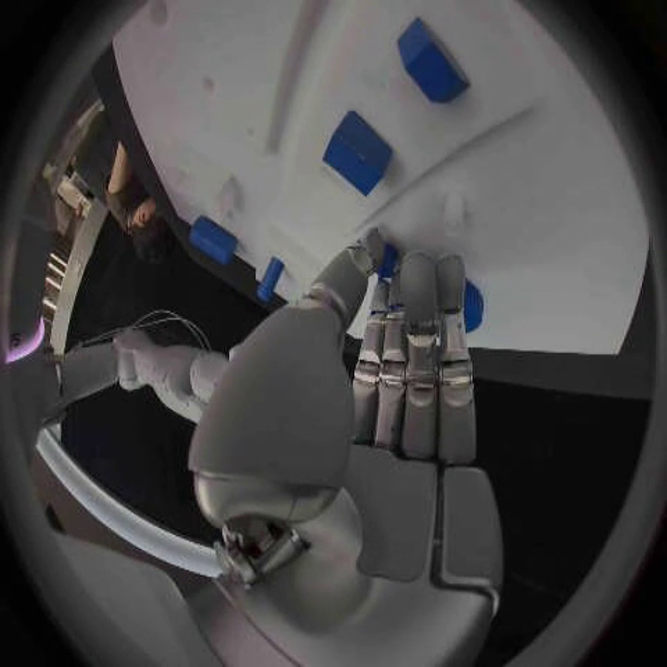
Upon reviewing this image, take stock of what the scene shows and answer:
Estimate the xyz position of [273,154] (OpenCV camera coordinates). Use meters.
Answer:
(-0.036, -0.083, 0.087)

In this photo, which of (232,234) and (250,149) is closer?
(250,149)

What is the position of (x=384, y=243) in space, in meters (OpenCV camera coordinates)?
(0.030, -0.045, 0.110)

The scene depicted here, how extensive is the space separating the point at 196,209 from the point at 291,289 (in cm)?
15.6

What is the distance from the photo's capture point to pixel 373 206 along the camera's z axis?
0.088 metres

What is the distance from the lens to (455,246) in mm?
86

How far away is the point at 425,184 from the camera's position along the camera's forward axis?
0.220 ft

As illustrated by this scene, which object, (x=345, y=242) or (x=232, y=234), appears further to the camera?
(x=232, y=234)

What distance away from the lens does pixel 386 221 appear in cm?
9.8

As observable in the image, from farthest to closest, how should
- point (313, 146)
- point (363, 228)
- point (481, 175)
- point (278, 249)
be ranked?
point (278, 249) > point (363, 228) > point (313, 146) > point (481, 175)

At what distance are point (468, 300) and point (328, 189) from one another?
0.101 metres

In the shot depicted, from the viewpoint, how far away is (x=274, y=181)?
0.350 ft

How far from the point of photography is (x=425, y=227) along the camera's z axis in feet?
0.286

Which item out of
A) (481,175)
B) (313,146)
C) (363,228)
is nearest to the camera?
(481,175)

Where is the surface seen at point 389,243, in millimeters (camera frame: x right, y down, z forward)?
(35, -46, 112)

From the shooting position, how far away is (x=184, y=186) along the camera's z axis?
127 mm

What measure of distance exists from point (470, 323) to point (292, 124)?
0.488 feet

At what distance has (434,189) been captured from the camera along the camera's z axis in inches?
2.64

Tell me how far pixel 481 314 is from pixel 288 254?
0.170 metres

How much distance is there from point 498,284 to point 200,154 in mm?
220

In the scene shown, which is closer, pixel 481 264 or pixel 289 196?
pixel 481 264

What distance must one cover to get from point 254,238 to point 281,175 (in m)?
0.109

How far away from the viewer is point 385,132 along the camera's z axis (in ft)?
0.173
